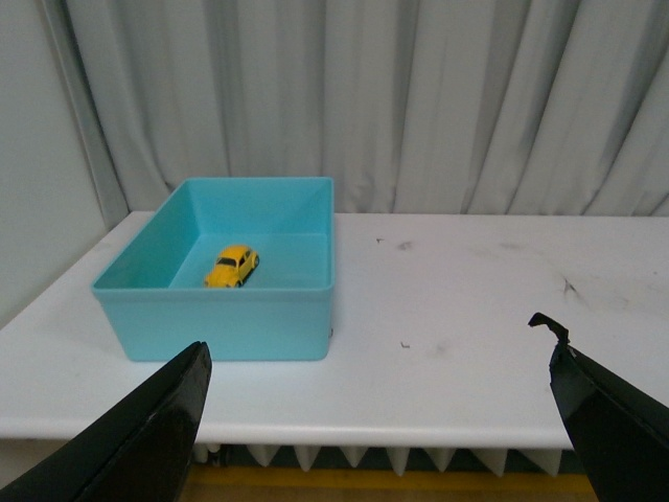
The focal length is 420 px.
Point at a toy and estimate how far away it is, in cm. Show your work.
Pixel: (237, 260)
Endpoints: (217, 260), (246, 278)
Span in pixels = sqrt((246 - 217)^2 + (278 - 260)^2) = 34 px
True span ≈ 4.5 cm
Depth = focal length * true span / span in pixels = 420 * 4.5 / 34 = 55.6 cm
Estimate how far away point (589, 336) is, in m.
0.491
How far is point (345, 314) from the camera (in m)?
0.525
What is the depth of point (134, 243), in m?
0.489
